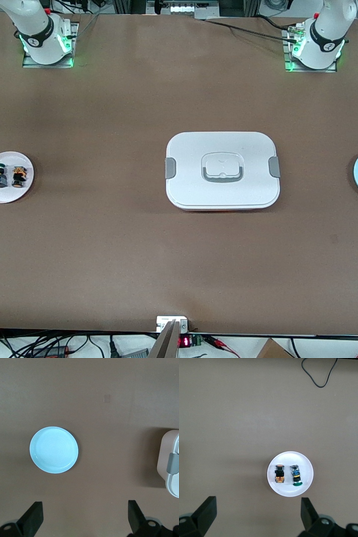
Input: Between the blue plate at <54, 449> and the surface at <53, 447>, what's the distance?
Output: 9 mm
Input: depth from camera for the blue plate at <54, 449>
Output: 575 mm
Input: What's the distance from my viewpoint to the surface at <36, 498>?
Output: 621 mm
